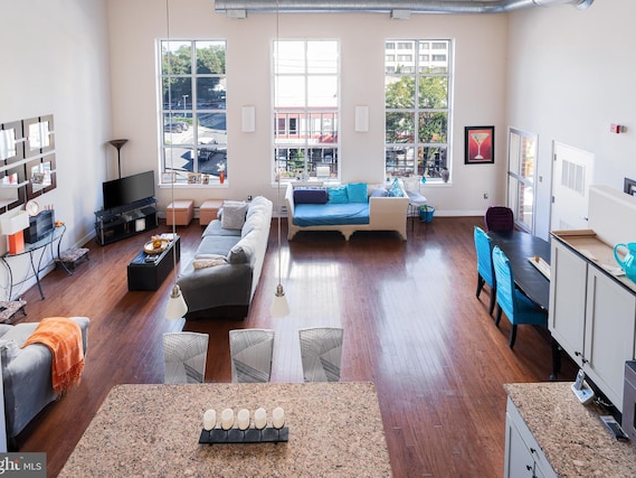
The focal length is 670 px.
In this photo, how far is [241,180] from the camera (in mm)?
14389

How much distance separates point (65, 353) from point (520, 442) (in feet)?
14.8

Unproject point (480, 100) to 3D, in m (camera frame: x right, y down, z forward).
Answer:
(3.46, -2.96, 14.18)

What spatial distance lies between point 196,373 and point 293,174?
916 cm

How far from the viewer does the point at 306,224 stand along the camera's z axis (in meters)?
12.9

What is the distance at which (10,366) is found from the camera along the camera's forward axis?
5.91 meters

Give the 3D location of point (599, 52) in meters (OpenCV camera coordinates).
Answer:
(4.06, -2.69, 9.54)

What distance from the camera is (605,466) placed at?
12.3ft

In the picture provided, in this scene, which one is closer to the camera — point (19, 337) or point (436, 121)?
point (19, 337)

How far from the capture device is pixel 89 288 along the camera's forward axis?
10.1m

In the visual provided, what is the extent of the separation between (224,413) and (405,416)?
2683 millimetres

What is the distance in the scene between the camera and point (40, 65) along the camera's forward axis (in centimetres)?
1030

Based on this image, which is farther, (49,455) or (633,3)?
(633,3)

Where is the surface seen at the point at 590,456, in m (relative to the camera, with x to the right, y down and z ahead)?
(1.59, 1.27, 3.87)

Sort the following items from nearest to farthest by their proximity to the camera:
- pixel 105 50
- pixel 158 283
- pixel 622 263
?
1. pixel 622 263
2. pixel 158 283
3. pixel 105 50

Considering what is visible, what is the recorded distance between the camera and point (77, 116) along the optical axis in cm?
1196

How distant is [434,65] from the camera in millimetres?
14243

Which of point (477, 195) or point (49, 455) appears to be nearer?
point (49, 455)

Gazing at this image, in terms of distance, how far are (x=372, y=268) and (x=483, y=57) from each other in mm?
5723

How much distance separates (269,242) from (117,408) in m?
8.33

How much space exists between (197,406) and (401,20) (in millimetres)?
11065

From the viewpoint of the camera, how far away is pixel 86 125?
40.8 ft

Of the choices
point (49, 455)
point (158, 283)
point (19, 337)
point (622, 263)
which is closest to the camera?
point (622, 263)
